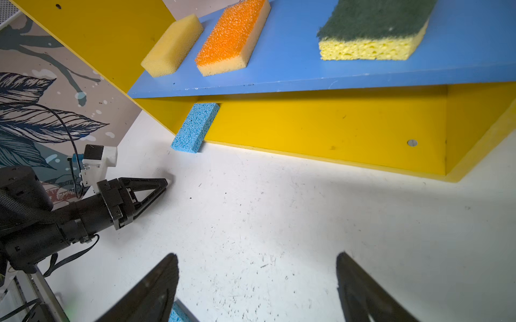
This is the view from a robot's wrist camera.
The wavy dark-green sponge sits 6.1 in from the gripper's fingertips.
